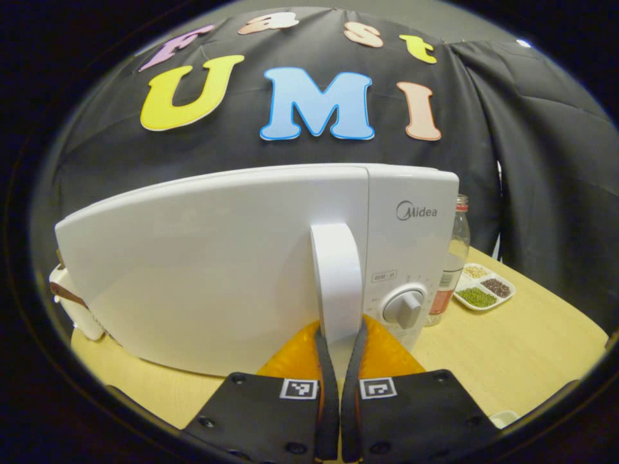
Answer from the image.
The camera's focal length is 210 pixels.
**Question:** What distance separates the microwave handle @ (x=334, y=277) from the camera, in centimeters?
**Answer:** 9.8 centimeters

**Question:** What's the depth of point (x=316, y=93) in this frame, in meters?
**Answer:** 0.519 meters

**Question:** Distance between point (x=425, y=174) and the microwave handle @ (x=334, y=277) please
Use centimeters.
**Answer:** 9.2 centimeters

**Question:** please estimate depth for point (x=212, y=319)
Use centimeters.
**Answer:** 12.9 centimeters

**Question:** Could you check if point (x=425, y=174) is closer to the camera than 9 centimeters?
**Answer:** No

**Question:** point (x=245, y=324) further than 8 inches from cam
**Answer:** No

